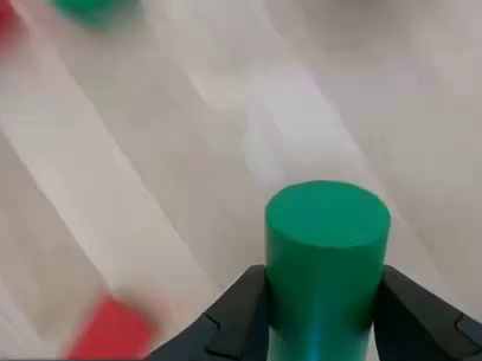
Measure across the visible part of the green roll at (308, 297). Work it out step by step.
Real size: about 2.3 cm
Edge pixels: (271, 297), (373, 297)
Size in pixels = 373 - 271 = 102 px
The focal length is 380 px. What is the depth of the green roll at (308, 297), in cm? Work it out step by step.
Depth = focal length * real size / size in pixels = 380 * 2.3 / 102 = 8.6 cm
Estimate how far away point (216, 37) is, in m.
0.18
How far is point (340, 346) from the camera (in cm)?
9.1
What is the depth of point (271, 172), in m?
0.18
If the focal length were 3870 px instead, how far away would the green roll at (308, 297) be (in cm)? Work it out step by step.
Depth = focal length * real size / size in pixels = 3870 * 2.3 / 102 = 87.3 cm
